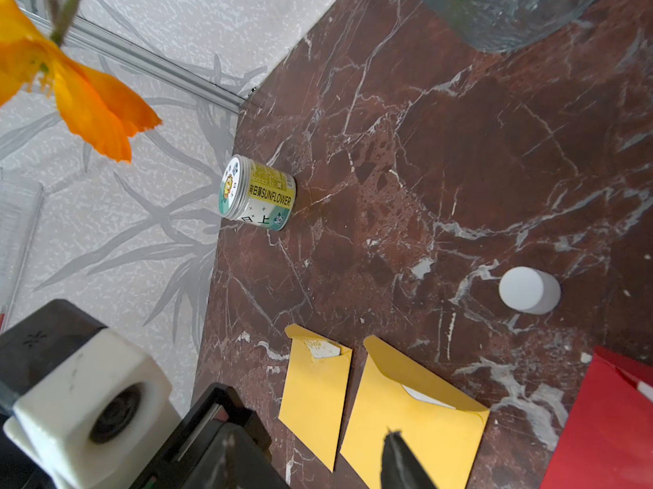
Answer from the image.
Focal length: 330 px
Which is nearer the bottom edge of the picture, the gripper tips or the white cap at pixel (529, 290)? The gripper tips
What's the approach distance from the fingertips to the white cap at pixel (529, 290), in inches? Around 3.8 inches
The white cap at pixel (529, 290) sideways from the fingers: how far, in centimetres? 12.4 centimetres to the right
